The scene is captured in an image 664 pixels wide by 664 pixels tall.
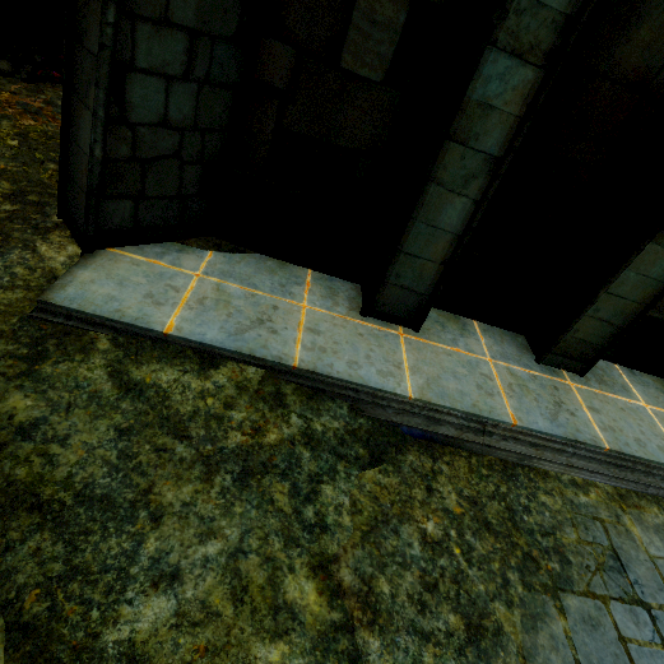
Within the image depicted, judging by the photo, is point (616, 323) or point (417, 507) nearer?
point (417, 507)

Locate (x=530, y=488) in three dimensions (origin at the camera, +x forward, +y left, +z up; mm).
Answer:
(3814, -1878, -1482)

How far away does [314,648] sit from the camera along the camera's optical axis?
231 cm

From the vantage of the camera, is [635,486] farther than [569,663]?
Yes

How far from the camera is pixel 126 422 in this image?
291 centimetres

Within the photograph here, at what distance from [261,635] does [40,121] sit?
20.5ft

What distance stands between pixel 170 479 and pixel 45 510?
0.67 meters

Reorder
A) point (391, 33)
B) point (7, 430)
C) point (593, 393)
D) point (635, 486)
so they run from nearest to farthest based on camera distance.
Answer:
point (7, 430), point (391, 33), point (635, 486), point (593, 393)

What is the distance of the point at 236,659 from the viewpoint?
2.12m

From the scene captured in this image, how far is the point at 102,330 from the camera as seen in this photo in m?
3.38

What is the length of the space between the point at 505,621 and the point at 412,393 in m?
1.82

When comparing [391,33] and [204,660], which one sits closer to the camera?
[204,660]

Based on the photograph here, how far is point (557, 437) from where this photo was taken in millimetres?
4093

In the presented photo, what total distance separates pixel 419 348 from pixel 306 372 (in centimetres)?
143

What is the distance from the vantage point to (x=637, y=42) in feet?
11.7

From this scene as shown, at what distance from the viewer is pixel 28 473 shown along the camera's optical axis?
247 cm

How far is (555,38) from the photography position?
10.5 feet

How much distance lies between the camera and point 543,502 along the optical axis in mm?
3733

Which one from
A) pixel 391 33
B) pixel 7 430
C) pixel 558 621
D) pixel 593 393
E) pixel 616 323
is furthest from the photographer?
pixel 593 393

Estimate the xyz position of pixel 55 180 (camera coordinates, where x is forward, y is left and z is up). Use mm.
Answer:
(4507, 3019, 1653)

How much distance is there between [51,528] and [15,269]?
237 centimetres

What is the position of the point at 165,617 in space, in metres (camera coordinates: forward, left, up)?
(2.13, 0.87, -1.49)

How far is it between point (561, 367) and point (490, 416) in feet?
5.79
